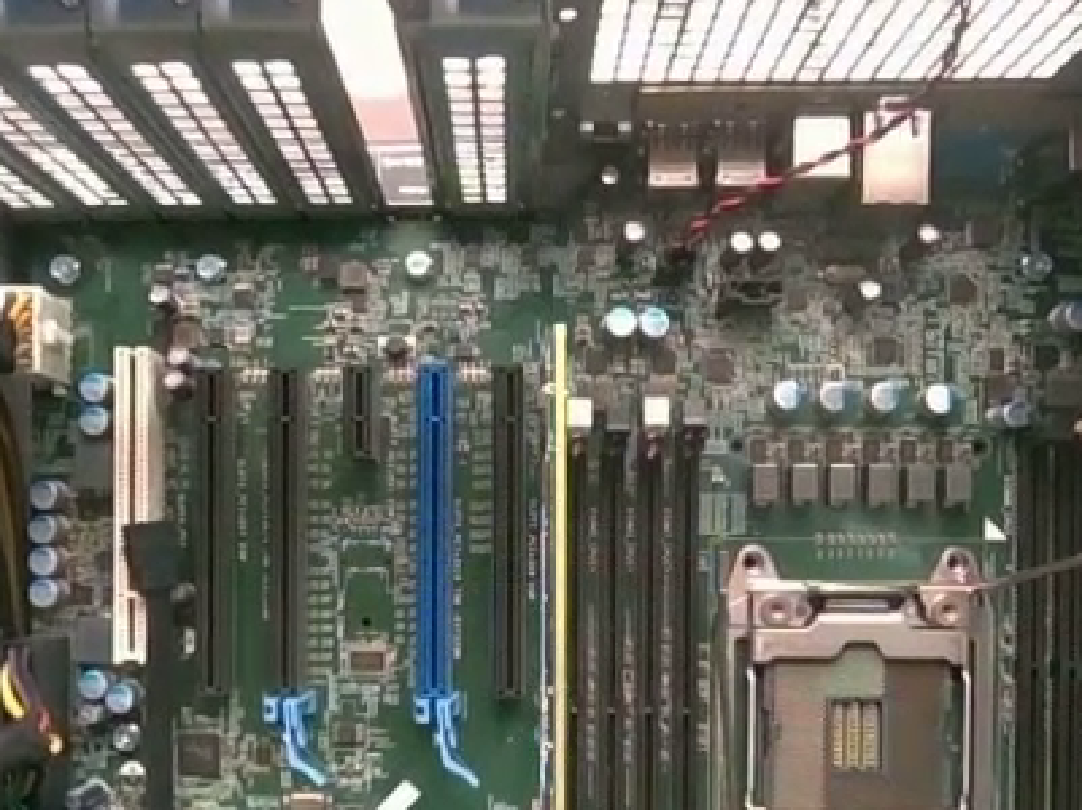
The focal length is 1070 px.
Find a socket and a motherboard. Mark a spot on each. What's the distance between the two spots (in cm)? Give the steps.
Socket: pixel (851, 727), depth ~ 29.1 cm
Motherboard: pixel (352, 581), depth ~ 29.8 cm
Difference in the image plane ~ 14.3 cm
Depth difference = 29.8 - 29.1 = 0.7 cm
Straight-line distance = sqrt(difference in the image plane**2 + depth difference**2) = sqrt(14.3**2 + 0.7**2) = 14.3 cm
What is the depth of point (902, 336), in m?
0.29
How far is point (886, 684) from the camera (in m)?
0.29
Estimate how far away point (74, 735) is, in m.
0.30
